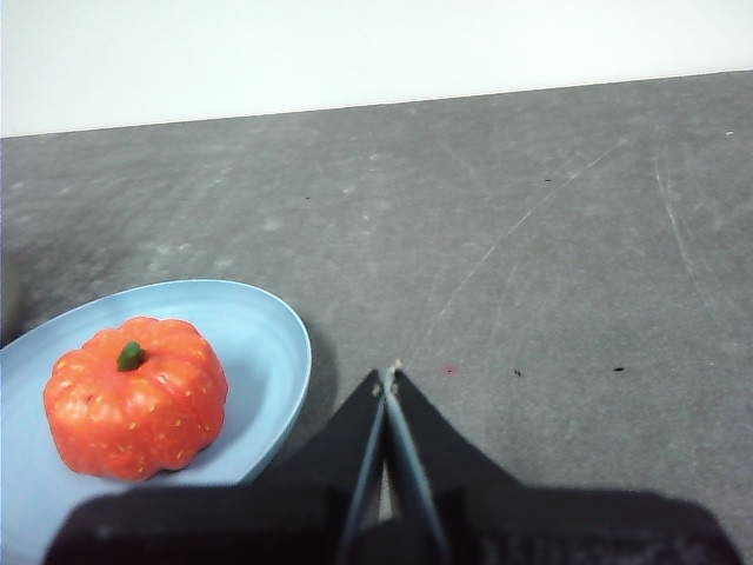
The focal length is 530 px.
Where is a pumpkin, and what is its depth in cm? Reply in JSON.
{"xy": [134, 399], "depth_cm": 23.2}
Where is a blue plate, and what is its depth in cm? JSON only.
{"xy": [257, 336], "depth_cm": 33.4}
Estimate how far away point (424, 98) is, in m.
0.745
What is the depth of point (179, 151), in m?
0.671
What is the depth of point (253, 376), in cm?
31.2
